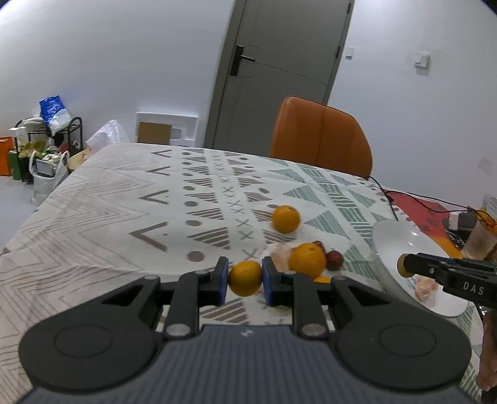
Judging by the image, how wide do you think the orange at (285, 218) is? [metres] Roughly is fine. My estimate is 0.04 metres.
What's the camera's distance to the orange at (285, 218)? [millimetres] The depth is 298 millimetres.
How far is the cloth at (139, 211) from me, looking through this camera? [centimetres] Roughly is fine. 27 centimetres from the camera.
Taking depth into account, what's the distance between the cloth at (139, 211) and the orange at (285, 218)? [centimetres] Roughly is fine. 19 centimetres
